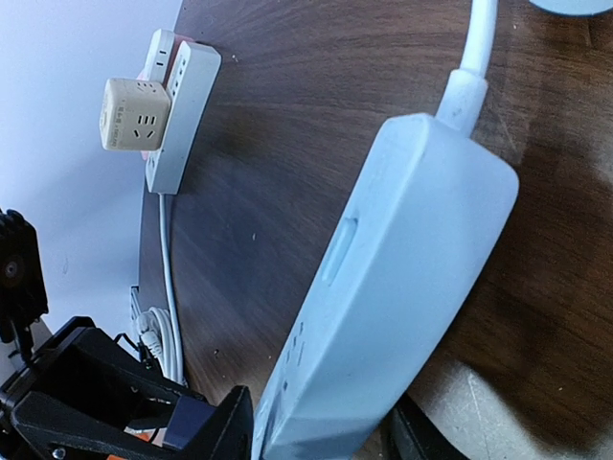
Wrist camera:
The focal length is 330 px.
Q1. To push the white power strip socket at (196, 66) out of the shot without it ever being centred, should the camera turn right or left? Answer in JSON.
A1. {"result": "right"}

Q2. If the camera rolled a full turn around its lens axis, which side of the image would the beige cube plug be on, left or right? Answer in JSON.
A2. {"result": "left"}

